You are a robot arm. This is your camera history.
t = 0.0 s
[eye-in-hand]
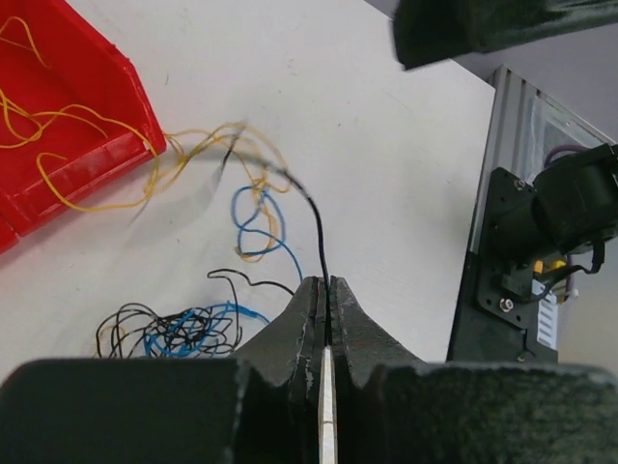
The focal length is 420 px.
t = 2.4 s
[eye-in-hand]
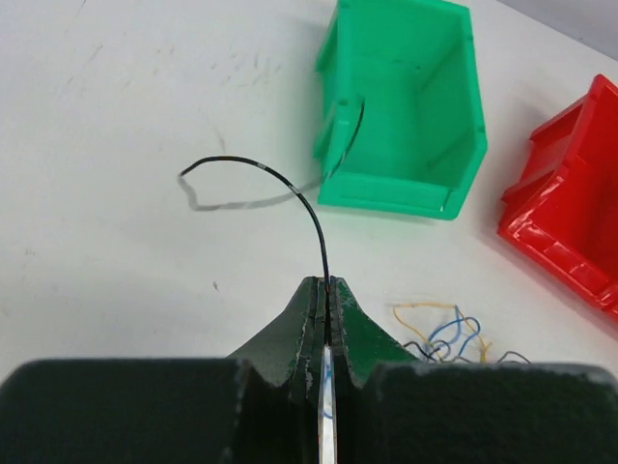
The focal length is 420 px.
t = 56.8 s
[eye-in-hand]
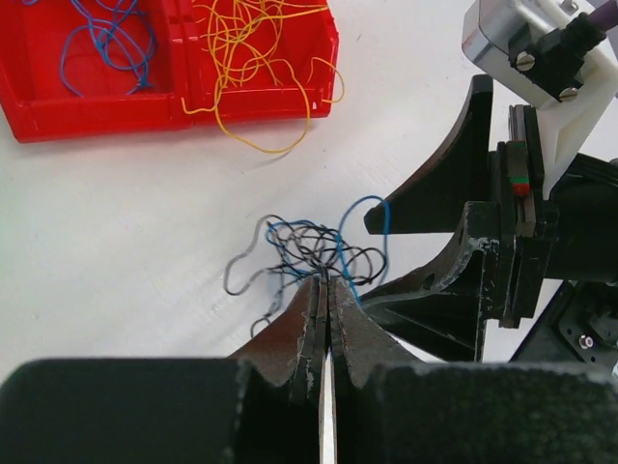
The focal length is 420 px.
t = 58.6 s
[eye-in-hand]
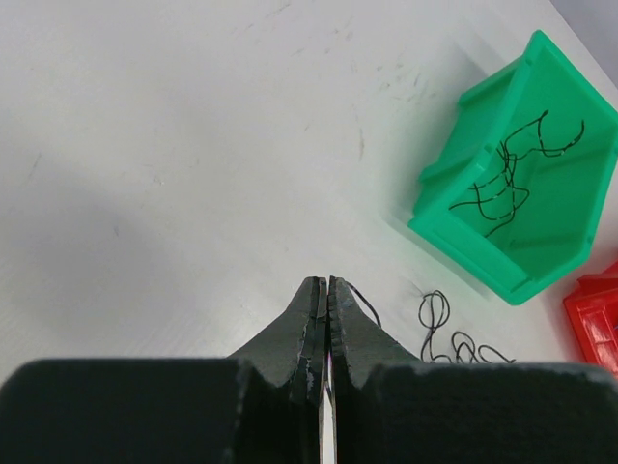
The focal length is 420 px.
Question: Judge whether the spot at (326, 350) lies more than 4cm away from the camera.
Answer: yes

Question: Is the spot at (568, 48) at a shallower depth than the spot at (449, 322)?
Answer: no

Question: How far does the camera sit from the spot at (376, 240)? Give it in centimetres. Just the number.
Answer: 33.0

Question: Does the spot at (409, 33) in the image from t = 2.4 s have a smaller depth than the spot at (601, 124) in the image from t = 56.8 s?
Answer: yes

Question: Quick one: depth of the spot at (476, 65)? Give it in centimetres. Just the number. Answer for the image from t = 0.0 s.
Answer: 59.9

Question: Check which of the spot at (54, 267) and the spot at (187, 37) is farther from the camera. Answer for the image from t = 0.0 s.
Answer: spot at (187, 37)

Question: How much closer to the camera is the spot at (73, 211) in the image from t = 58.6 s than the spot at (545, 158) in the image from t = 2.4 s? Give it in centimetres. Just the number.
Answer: 12.0

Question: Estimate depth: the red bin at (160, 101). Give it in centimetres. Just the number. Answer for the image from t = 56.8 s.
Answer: 32.1

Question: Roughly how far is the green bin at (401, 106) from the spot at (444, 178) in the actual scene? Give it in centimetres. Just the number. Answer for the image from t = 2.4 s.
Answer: 9.8

